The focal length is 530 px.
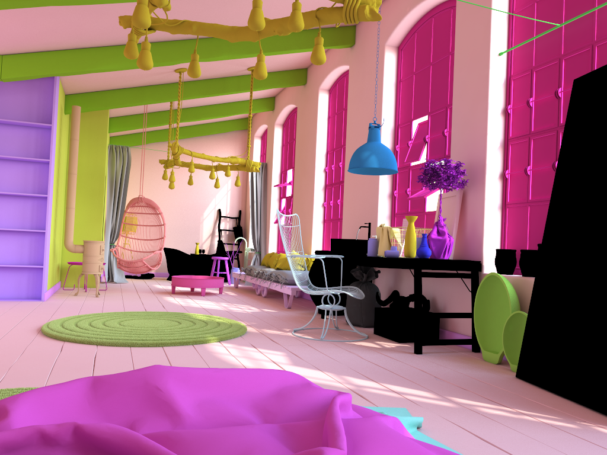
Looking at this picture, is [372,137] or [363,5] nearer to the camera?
[363,5]

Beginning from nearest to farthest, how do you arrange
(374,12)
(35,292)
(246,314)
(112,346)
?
(374,12) < (112,346) < (246,314) < (35,292)

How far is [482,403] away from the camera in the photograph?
3.08m

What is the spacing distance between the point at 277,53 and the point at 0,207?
425 cm

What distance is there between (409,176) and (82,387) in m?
5.46

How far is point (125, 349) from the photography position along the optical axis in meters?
4.14

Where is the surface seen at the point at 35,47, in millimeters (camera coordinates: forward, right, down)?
(6073, -3099, -2148)

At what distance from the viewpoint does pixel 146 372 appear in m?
1.45

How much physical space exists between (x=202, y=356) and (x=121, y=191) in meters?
7.42

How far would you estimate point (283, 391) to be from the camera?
1.68 m

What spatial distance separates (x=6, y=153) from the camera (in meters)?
7.00

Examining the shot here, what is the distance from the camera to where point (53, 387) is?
4.43 feet

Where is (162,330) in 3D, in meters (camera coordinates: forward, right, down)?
(4.72, -1.27, 0.88)

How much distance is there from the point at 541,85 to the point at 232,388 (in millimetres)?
4057

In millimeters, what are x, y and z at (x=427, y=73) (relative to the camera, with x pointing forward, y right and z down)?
(6188, 1455, -1882)

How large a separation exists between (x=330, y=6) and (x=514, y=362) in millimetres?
4863

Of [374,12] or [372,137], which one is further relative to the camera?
[372,137]

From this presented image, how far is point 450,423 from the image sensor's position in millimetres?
2677

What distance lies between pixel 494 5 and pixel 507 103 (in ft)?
2.99

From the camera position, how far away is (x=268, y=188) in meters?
11.5

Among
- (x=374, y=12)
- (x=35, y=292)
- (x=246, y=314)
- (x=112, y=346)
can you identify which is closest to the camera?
(x=374, y=12)

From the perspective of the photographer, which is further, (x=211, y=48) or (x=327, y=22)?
(x=211, y=48)

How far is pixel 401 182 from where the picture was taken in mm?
6602
